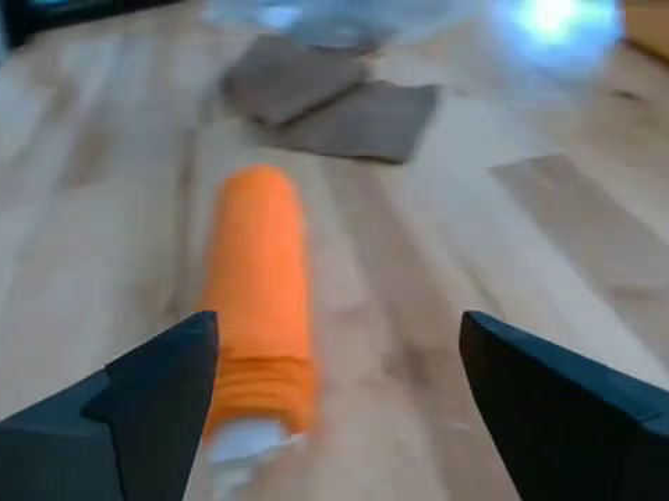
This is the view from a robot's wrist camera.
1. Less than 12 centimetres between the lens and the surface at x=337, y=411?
No
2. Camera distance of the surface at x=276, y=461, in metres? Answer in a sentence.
The surface at x=276, y=461 appears at a camera distance of 0.151 metres.
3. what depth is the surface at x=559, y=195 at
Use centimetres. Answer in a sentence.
Measured from the camera, the surface at x=559, y=195 is 23.7 centimetres away.
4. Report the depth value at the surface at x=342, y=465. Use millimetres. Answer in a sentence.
From the lens, the surface at x=342, y=465 is about 148 millimetres away.
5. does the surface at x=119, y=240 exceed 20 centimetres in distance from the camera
Yes
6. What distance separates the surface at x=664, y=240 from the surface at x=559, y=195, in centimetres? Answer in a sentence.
The surface at x=664, y=240 and the surface at x=559, y=195 are 4.8 centimetres apart.
